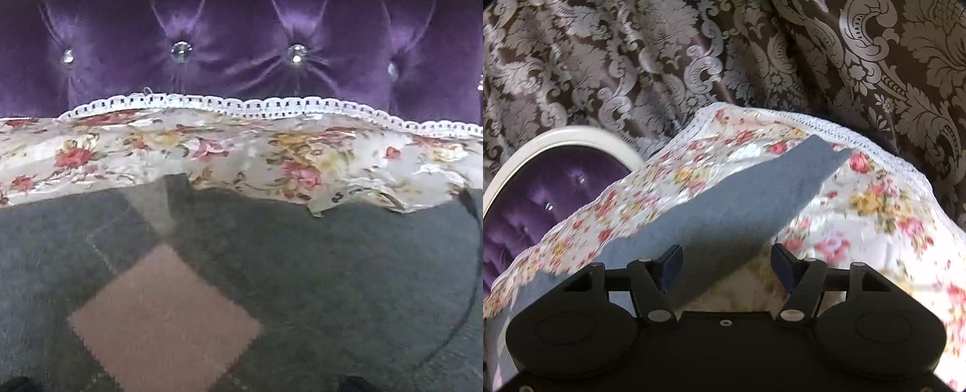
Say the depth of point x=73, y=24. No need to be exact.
The camera is separated from point x=73, y=24 by 355 mm.
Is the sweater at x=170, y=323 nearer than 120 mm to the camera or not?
No
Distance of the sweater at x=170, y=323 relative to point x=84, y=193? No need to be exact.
The direct distance between point x=84, y=193 and the sweater at x=170, y=323 works out to 97 mm.
